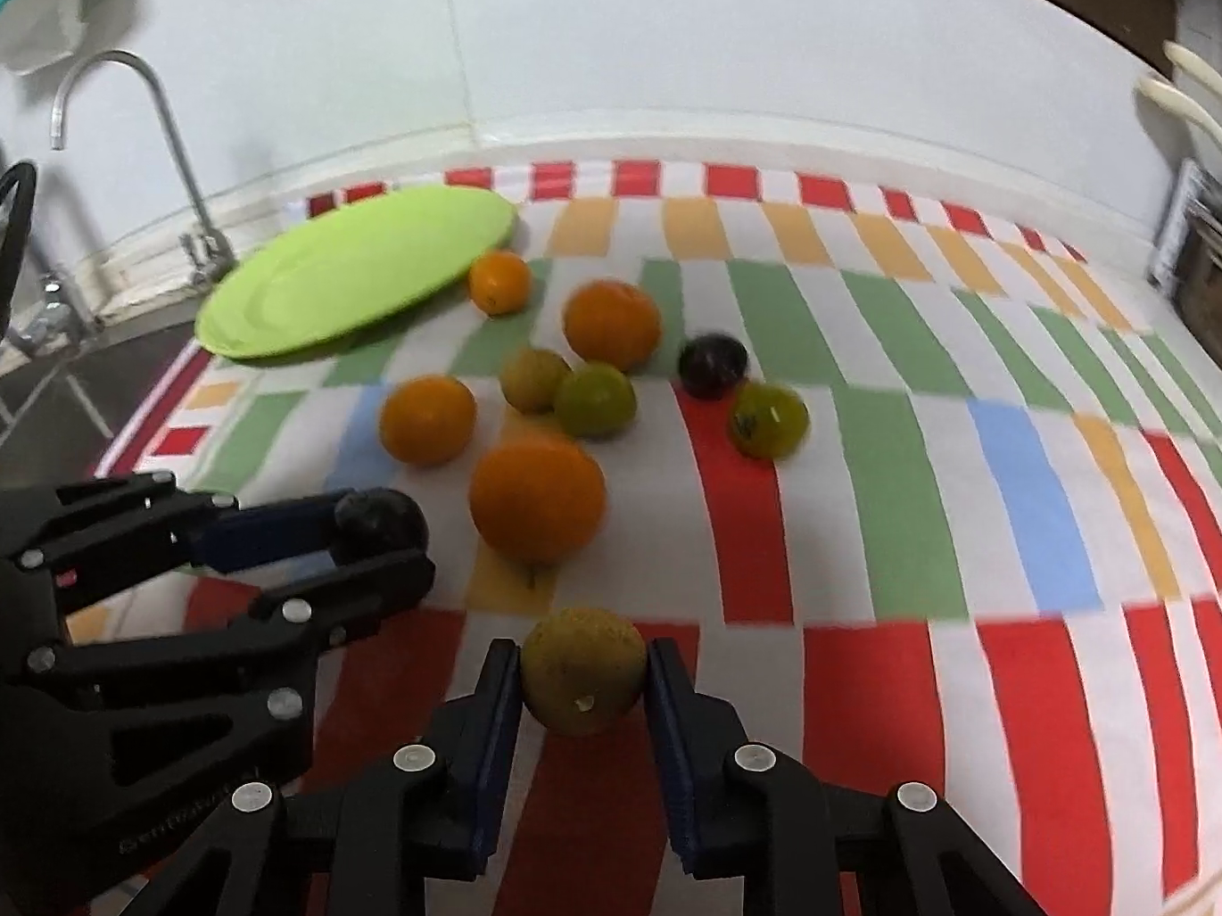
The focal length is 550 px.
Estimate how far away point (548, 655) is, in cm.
10.4
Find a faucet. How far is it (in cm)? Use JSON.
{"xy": [177, 139], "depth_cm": 26.7}
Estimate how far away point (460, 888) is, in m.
0.11
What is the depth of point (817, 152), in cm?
33.9
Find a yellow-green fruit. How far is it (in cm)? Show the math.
Pixel: (583, 671)
Edges: (580, 606), (588, 734)
Size in pixels = √((588 - 580)² + (734 - 606)²) = 128 px
Real size ≈ 2.6 cm
Distance = focal length · real size / size in pixels = 550 · 2.6 / 128 = 11.2 cm
